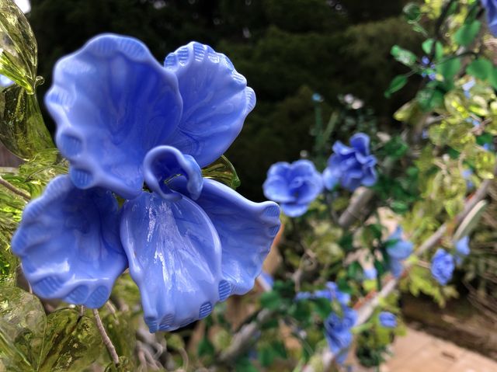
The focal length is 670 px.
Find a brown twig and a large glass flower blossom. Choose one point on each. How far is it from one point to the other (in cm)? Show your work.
Brown twig: at (106, 338), depth ≈ 26.7 cm
Large glass flower blossom: at (154, 151), depth ≈ 21.1 cm
Difference across the image ≈ 7.7 cm
Depth difference = 26.7 − 21.1 = 5.6 cm
Distance = √(difference across the image² + depth difference²) = √(7.7² + 5.6²) = 9.5 cm
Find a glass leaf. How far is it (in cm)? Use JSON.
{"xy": [222, 172], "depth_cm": 27.4}
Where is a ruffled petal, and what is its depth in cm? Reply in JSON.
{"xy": [112, 112], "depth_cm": 21.3}
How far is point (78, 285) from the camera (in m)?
0.202
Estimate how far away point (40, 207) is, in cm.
20.0
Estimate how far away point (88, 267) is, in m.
0.210
